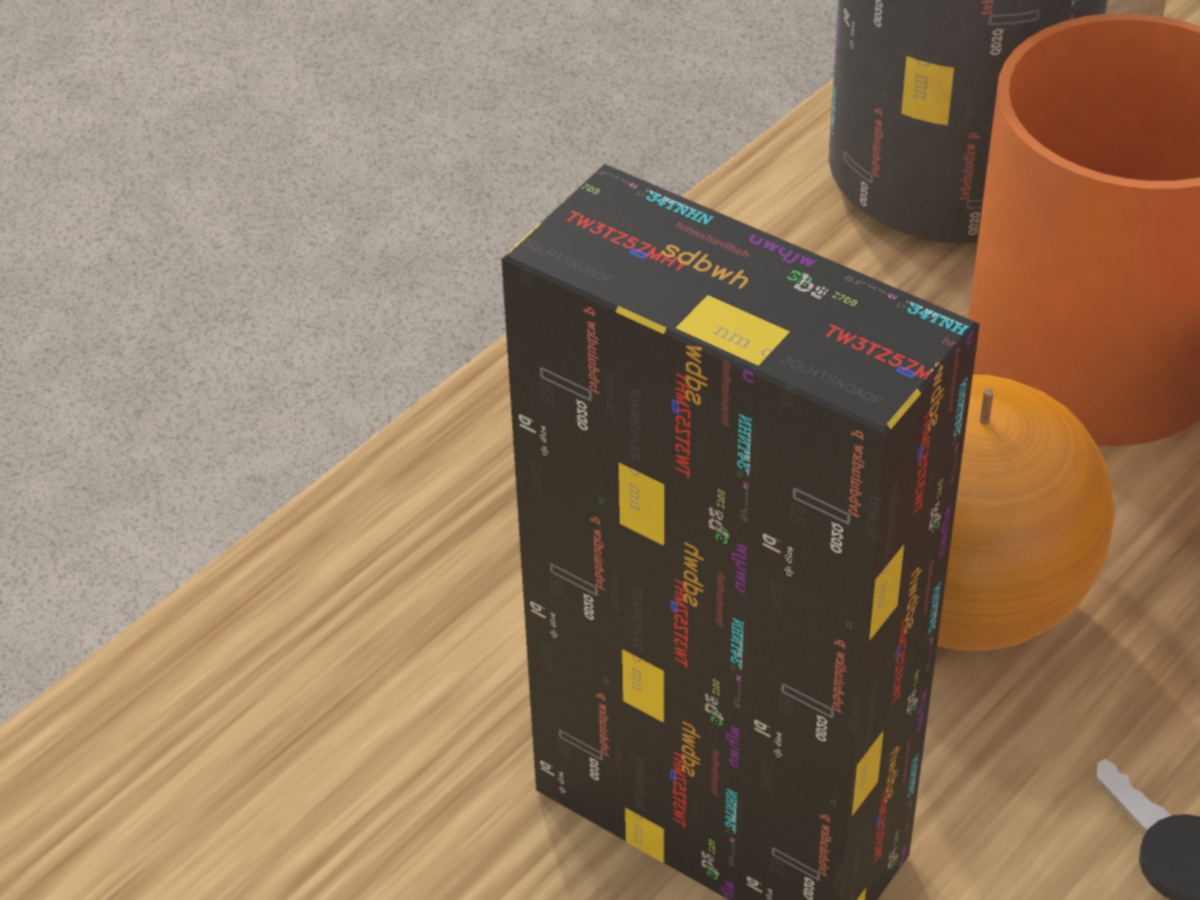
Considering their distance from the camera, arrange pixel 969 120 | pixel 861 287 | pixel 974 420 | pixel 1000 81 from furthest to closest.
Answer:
pixel 969 120, pixel 1000 81, pixel 974 420, pixel 861 287

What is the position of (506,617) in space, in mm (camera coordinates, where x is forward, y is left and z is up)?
(625, 25, -45)

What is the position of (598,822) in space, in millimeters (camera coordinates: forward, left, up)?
(575, 0, -91)

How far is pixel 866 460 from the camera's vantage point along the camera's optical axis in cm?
43.1

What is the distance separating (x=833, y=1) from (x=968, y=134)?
1.683 metres

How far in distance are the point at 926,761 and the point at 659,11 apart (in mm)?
1808

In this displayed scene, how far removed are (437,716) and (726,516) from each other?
6.33 inches

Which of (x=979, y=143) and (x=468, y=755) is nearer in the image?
(x=468, y=755)

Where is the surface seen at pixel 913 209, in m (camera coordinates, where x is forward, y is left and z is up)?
(0.714, -0.095, 0.073)

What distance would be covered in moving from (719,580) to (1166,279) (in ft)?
0.655

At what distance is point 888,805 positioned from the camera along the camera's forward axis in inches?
20.96

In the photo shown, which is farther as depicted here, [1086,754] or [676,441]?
[1086,754]

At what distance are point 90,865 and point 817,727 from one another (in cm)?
19.2

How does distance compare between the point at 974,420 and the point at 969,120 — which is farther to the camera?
the point at 969,120

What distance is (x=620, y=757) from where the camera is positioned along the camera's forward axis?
0.550 m

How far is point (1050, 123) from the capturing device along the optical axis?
0.668 metres

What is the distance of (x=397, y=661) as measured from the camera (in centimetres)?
61.5

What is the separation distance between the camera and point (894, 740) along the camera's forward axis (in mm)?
514

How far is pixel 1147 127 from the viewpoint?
0.672 meters

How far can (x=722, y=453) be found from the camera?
45.5 cm

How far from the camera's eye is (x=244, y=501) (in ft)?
6.139

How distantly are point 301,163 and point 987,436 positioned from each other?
5.429 ft

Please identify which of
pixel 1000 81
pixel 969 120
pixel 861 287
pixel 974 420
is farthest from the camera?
pixel 969 120
